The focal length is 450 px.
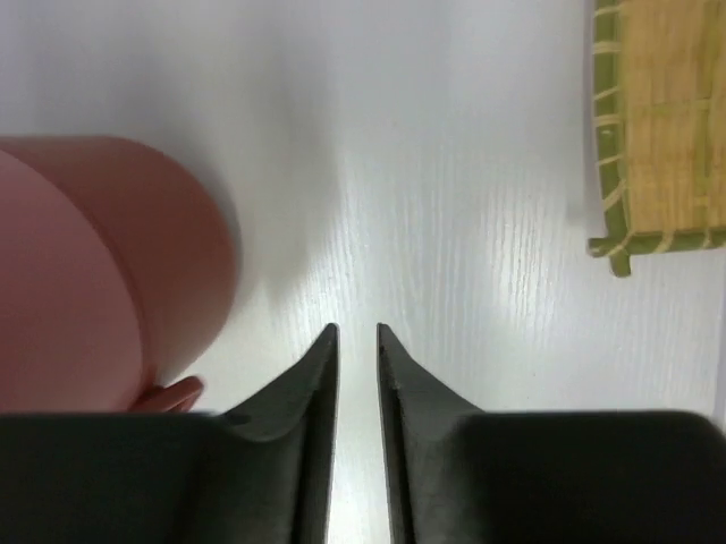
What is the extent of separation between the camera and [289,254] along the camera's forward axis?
0.256m

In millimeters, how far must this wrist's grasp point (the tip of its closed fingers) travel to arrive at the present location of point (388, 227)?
103

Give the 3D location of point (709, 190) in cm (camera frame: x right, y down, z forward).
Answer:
(15.6, -3.7, 19.6)

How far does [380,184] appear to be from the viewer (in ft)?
0.765

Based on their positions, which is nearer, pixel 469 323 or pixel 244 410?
pixel 244 410

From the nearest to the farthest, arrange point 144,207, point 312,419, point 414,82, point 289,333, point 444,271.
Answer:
point 312,419
point 144,207
point 414,82
point 444,271
point 289,333

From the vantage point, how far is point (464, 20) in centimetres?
20.2

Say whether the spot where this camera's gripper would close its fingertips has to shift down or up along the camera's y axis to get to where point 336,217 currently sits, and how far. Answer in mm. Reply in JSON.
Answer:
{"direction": "up", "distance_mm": 51}

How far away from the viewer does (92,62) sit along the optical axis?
0.243 meters

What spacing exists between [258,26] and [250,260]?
124 mm

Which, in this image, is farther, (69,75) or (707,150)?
(69,75)

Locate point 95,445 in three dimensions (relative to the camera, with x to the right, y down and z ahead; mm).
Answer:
(-20, 13, 33)

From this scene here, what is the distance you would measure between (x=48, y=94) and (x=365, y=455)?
292 mm

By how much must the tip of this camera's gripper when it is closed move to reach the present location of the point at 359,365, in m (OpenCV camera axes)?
(0.001, 0.036, 0.122)

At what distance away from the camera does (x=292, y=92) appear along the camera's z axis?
0.745 ft

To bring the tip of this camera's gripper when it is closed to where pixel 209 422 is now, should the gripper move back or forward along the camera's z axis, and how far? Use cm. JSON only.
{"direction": "back", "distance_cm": 11.4}

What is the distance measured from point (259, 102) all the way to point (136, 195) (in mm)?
85

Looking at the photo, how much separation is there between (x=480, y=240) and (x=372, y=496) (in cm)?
19.2

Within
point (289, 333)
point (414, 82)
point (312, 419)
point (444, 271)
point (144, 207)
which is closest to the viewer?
point (312, 419)

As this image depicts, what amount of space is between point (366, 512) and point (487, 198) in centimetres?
22.9

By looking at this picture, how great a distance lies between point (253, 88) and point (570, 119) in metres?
0.158

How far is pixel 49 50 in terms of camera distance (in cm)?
24.5

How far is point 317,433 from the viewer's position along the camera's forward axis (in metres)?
0.074

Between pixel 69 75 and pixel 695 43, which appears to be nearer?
pixel 695 43

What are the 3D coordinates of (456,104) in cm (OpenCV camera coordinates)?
(4.6, -8.2, 21.4)

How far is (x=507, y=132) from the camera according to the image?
0.700 ft

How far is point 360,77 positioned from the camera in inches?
8.60
